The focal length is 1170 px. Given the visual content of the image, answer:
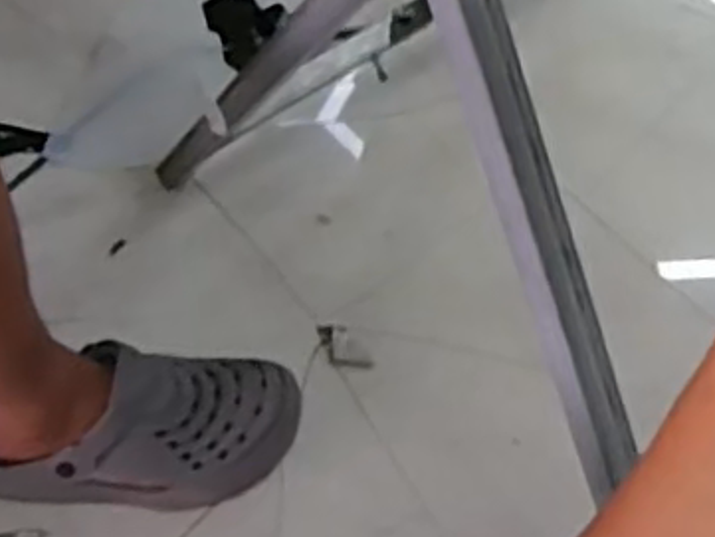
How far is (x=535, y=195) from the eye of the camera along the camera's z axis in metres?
0.614

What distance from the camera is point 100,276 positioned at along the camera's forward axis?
1059 mm

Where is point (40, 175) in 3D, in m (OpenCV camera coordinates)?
(-0.313, -0.092, 1.134)

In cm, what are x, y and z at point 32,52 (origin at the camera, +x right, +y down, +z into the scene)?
(-33.8, -22.5, 119.2)

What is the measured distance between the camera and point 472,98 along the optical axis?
23.29 inches

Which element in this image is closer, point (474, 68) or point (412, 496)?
point (474, 68)

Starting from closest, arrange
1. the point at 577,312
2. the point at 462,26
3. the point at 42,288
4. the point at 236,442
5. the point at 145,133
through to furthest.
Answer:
the point at 462,26 → the point at 577,312 → the point at 236,442 → the point at 42,288 → the point at 145,133

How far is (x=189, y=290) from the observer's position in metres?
1.005

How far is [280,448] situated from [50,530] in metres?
0.190

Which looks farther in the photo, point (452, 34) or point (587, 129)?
point (587, 129)

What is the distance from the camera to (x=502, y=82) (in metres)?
0.584

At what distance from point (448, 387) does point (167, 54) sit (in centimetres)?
47.7

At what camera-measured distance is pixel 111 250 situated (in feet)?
3.577

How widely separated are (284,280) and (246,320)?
6.7 cm

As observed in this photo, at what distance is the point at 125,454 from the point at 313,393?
0.181 metres

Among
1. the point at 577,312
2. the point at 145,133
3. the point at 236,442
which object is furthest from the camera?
the point at 145,133

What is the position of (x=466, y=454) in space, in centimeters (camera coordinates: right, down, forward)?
(8.8, 15.1, 96.1)

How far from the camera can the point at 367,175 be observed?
3.579 feet

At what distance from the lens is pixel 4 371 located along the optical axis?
802 millimetres

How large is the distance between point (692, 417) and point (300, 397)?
0.656m

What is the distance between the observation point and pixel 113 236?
3.623ft

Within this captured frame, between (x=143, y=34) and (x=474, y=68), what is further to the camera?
(x=143, y=34)

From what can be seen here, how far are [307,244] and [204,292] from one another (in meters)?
0.115
